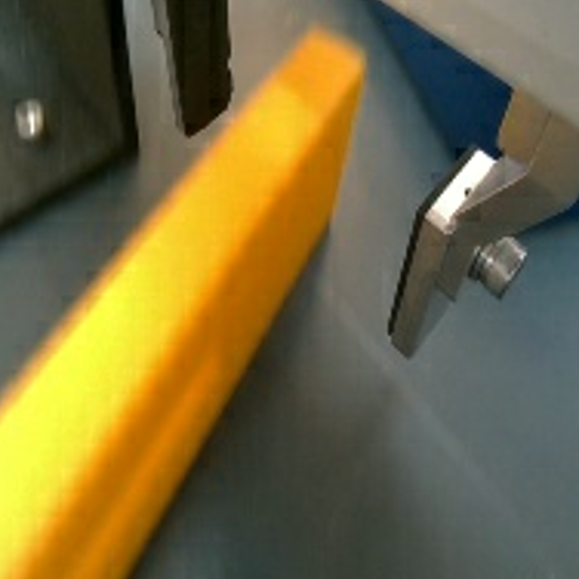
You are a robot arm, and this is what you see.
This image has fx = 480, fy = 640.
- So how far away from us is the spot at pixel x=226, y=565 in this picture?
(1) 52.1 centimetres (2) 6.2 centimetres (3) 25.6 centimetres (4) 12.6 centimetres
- (4) 12.6 centimetres
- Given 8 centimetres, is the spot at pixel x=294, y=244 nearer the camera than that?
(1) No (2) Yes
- (1) No
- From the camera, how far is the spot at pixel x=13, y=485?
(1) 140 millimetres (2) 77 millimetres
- (2) 77 millimetres
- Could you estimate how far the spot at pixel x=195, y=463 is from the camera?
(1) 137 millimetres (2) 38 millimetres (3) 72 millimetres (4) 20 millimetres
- (1) 137 millimetres
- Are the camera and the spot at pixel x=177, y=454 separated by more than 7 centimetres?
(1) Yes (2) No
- (1) Yes
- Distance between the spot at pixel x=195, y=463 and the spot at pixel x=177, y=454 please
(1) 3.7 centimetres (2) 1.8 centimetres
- (2) 1.8 centimetres
